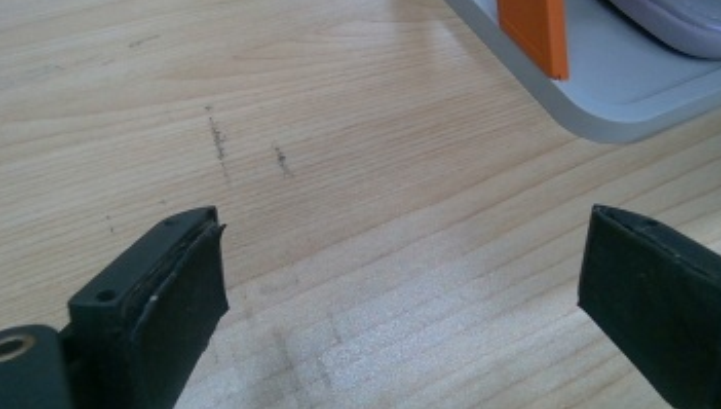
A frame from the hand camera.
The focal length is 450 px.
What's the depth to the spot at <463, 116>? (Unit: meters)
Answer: 0.180 m
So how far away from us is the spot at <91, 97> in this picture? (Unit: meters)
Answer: 0.185 m
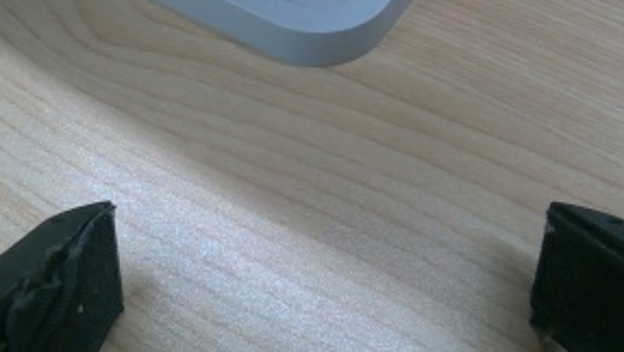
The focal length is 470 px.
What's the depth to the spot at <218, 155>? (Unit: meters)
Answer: 0.114 m
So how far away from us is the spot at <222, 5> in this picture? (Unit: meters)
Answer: 0.128 m
